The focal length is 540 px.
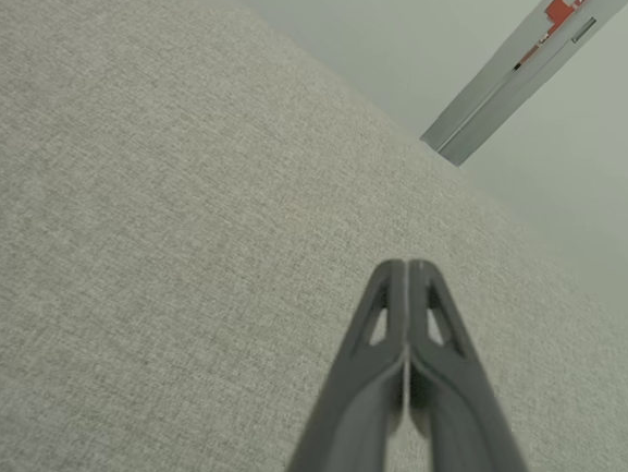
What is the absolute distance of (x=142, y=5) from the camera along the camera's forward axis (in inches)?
12.68

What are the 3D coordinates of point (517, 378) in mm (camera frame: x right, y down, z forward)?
(110, 78, 275)

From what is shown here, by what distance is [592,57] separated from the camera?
0.63m

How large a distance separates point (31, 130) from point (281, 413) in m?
0.14

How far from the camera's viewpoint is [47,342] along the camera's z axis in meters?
0.17

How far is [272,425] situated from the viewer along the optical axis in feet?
0.63

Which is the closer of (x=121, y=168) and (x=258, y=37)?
(x=121, y=168)

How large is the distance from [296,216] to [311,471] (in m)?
0.21

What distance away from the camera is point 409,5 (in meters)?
0.65

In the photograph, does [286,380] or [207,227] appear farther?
[207,227]

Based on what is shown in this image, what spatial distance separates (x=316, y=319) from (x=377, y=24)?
54.6 cm

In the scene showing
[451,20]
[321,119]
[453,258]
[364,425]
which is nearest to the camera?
[364,425]

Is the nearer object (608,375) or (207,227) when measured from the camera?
(207,227)

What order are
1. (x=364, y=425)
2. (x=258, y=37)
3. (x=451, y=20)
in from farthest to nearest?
(x=451, y=20), (x=258, y=37), (x=364, y=425)

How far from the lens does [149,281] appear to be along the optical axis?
0.667ft

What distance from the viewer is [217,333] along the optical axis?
0.20m

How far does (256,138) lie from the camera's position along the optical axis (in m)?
0.29

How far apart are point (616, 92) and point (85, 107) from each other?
64.4 centimetres

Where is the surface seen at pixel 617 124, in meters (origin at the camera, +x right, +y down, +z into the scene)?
(0.404, -0.150, 0.665)

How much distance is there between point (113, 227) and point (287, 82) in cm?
18.4

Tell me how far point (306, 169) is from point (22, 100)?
13.2cm

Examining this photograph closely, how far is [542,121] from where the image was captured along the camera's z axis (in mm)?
691

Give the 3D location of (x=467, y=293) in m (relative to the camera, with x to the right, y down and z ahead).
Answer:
(0.089, 0.034, 0.300)
